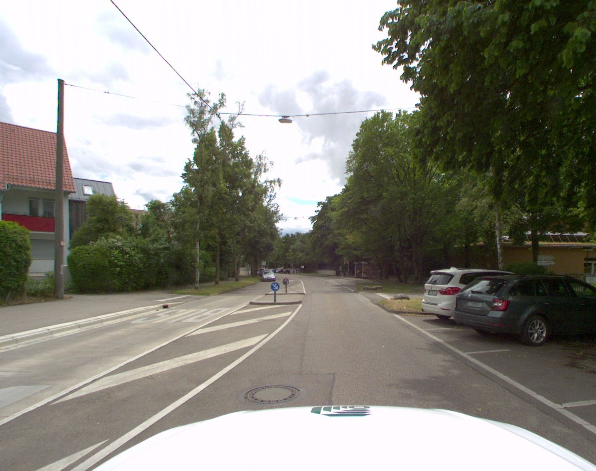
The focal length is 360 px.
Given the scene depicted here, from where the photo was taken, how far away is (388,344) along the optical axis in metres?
7.04

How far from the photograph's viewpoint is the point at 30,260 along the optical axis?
51.0 ft

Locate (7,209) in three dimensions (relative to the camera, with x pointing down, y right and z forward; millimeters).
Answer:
(-1503, -18583, 25845)

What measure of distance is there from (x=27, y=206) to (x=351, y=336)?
1059 inches

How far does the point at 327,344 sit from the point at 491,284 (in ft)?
12.1

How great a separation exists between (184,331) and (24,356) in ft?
10.2

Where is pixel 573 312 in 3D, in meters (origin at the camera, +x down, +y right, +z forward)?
(1.59, 5.91, 7.03)

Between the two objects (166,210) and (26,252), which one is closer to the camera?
(26,252)

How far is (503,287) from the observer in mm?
7043

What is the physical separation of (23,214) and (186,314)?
1967 centimetres

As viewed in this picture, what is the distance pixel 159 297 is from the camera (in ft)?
65.3

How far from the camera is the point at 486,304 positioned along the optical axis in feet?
22.8

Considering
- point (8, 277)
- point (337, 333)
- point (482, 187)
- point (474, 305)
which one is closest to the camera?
point (474, 305)

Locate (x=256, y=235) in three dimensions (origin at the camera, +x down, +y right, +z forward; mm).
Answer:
(148, -5880, 55302)

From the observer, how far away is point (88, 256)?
66.2 ft

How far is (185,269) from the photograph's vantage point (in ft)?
107

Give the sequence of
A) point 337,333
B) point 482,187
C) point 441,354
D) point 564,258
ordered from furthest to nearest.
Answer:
point 564,258 → point 482,187 → point 337,333 → point 441,354

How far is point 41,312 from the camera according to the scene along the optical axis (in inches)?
496

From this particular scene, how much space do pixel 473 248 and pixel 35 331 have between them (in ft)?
111

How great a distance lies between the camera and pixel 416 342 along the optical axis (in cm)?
722

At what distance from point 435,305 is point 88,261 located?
58.4ft

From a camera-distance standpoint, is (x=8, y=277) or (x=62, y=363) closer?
(x=62, y=363)

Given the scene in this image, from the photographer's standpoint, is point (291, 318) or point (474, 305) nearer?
point (474, 305)
